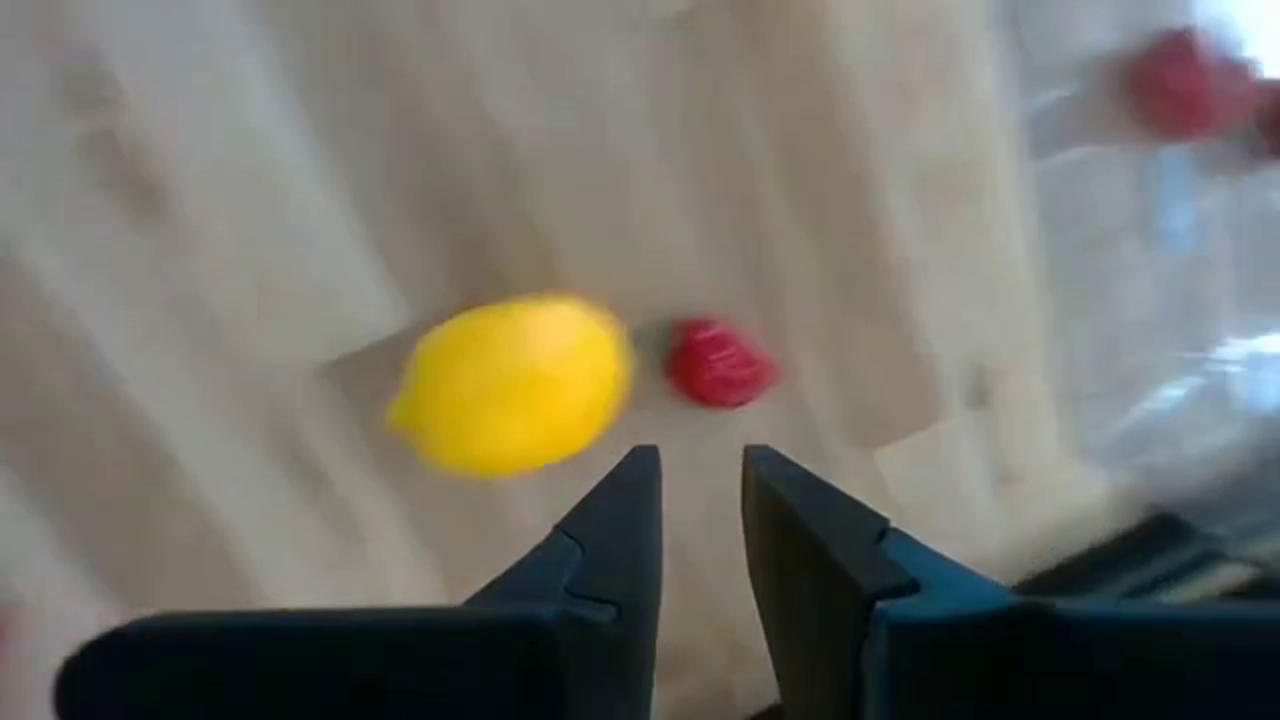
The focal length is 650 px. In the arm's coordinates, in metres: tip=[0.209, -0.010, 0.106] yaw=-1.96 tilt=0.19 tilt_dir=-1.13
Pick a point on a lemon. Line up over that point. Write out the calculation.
Lemon: pixel (517, 373)
Where the gripper would land: (636, 339)
Offset right in the picture ≈ -0.038 m
Offset up in the picture ≈ 0.001 m
Picture right, in the arm's axes = (cos(yaw), sin(yaw)) = (cos(-1.96), sin(-1.96)) = (-0.379, -0.925)
Picture up, in the arm's axes = (-sin(yaw), cos(yaw)) = (0.925, -0.379)
Move = offset right · picture right + offset up · picture up = -0.038 · (-0.379, -0.925) + 0.001 · (0.925, -0.379) = (0.015, 0.035) m
New position = tip + move = (0.209, -0.010) + (0.015, 0.035) = (0.224, 0.025) m
Length of the move = √(0.015² + 0.035²) = 0.038 m
Lined up before moving (within 0.02 m)? 0.038 ≥ 0.02, so no
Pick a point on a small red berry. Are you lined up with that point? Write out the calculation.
Small red berry: pixel (723, 371)
Where the gripper would land: (636, 339)
Offset right in the picture ≈ 0.026 m
Offset up in the picture ≈ -0.008 m
Picture right, in the arm's axes = (cos(yaw), sin(yaw)) = (cos(-1.96), sin(-1.96)) = (-0.379, -0.925)
Picture up, in the arm's axes = (-sin(yaw), cos(yaw)) = (0.925, -0.379)
Move = offset right · picture right + offset up · picture up = 0.026 · (-0.379, -0.925) + (-0.008) · (0.925, -0.379) = (-0.017, -0.021) m
New position = tip + move = (0.209, -0.010) + (-0.017, -0.021) = (0.192, -0.031) m
Length of the move = √((-0.017)² + (-0.021)²) = 0.027 m
Lined up (within 0.02 m)? 0.027 ≥ 0.02, so no
